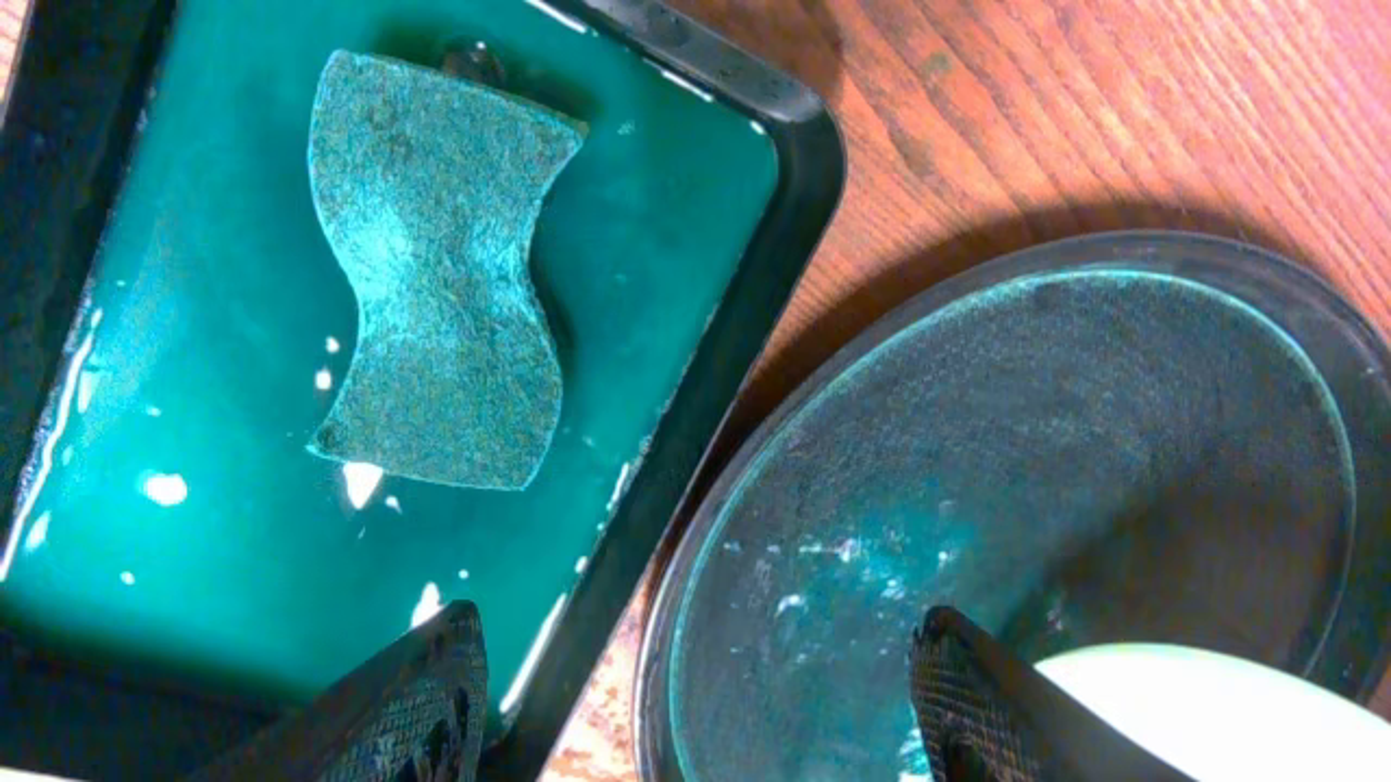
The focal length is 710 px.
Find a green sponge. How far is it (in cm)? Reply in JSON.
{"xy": [446, 270], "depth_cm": 19.6}
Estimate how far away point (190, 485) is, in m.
0.222
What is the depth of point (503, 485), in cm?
21.6
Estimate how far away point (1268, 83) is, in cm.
25.6
